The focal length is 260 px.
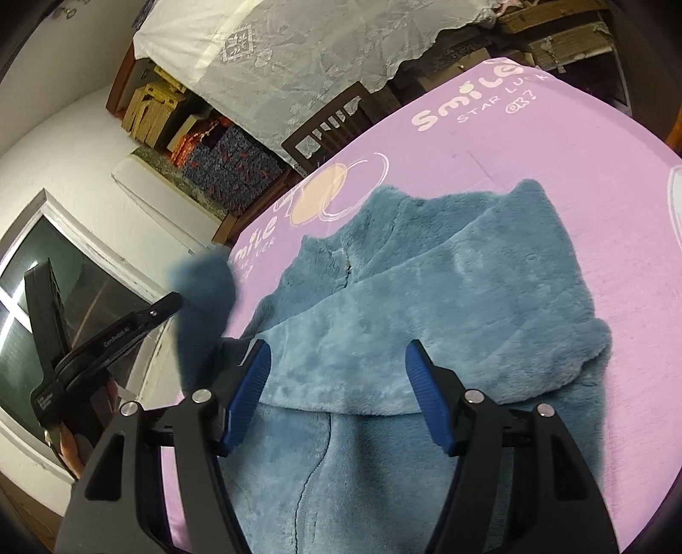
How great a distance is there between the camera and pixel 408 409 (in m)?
0.131

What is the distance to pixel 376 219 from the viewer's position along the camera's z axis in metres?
0.255

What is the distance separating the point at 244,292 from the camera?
50.9 cm

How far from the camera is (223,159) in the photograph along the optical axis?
4.149 feet

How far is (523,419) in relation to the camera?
0.198 ft

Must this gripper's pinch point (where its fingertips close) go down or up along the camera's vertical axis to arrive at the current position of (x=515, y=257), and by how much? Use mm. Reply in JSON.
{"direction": "up", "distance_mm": 51}

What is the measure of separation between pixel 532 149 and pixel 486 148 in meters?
0.062

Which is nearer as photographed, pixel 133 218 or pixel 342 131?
pixel 342 131

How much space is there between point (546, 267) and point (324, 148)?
1.004 m

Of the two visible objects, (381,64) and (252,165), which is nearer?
(381,64)

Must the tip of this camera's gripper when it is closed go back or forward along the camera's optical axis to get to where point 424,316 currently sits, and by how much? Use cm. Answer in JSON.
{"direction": "forward", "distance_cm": 4.2}

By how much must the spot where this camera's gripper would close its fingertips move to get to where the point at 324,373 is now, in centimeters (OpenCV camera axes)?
(-1.1, 3.6, 6.4)

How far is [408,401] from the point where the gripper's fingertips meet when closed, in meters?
0.053

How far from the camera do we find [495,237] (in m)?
0.158

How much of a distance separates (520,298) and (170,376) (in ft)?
4.581

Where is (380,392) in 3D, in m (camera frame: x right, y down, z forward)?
(0.028, 0.071, 0.152)

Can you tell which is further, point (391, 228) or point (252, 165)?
point (252, 165)

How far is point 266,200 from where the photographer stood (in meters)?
1.290

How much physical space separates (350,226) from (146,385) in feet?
4.273

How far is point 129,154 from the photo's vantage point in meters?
1.072

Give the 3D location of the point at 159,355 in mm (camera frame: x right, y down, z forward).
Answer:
(-905, 386, 1066)

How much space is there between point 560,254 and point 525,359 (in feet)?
0.238

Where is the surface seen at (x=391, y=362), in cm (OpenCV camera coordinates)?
(3.6, 5.5, 16.5)

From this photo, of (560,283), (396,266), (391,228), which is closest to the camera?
(560,283)

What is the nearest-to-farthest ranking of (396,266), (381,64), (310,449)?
(310,449)
(396,266)
(381,64)

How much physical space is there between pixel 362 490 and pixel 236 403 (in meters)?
0.102

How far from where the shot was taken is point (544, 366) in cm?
8.7
